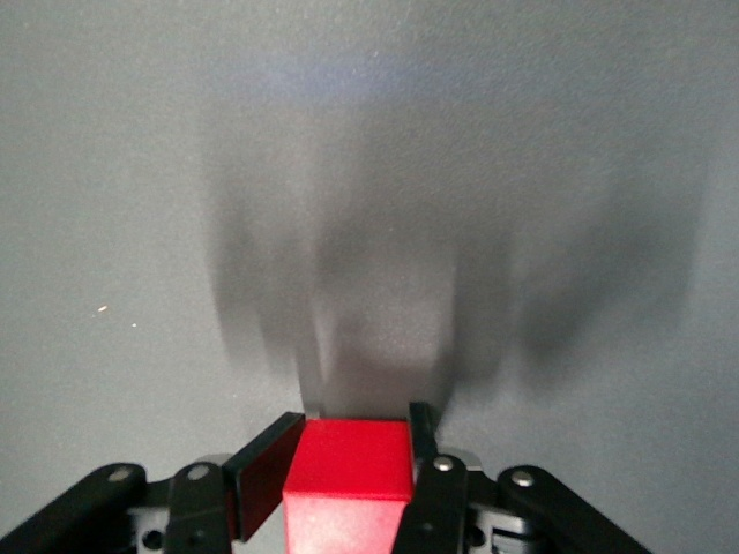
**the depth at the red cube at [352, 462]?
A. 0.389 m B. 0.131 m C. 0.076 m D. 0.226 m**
B

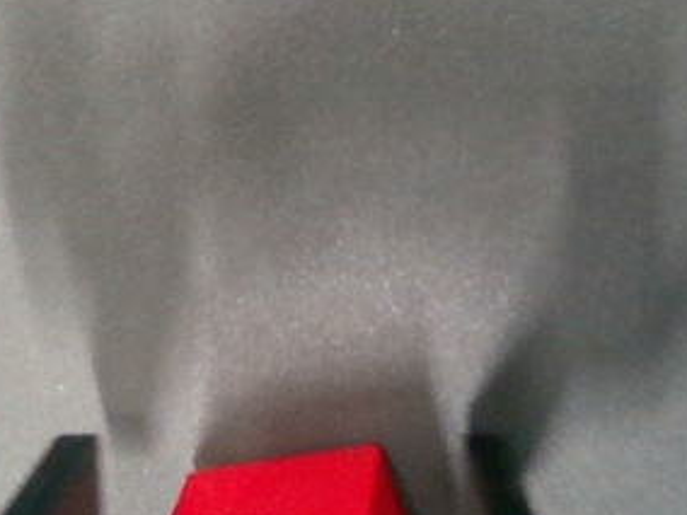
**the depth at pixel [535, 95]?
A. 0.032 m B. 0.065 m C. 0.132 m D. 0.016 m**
C

